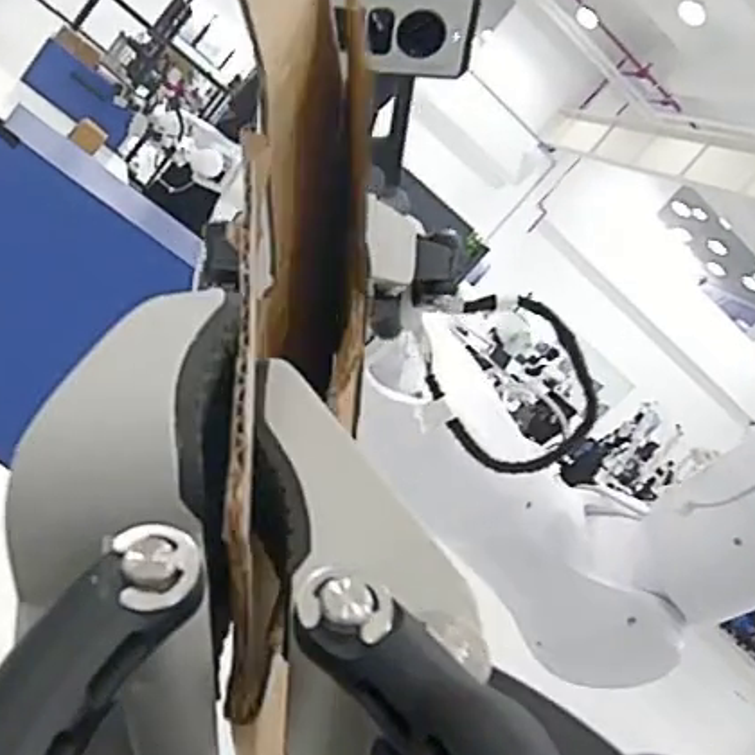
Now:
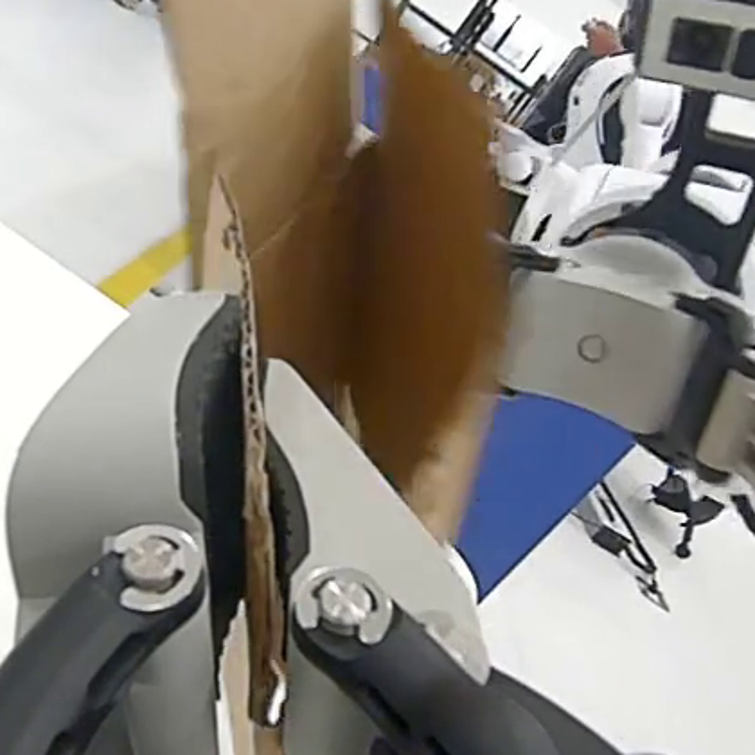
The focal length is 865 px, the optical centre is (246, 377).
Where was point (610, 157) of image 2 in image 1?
hidden
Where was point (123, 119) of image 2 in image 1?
out of view
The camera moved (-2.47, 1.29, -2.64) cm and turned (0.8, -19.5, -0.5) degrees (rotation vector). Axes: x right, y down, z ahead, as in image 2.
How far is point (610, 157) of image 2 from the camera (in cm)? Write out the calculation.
Match in image 1: hidden, so can't triangulate
Depth ~ 221.9 cm
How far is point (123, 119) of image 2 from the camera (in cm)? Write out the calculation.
Match in image 1: out of view, so can't triangulate
Depth ~ 357.4 cm
